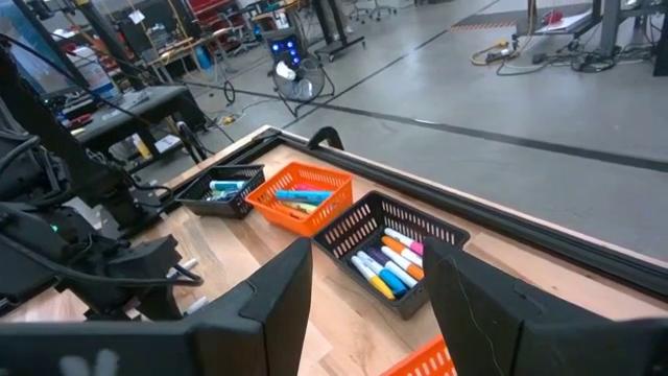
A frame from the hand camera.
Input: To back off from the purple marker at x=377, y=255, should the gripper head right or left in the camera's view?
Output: Left
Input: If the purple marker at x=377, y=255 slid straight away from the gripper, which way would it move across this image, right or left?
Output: Right
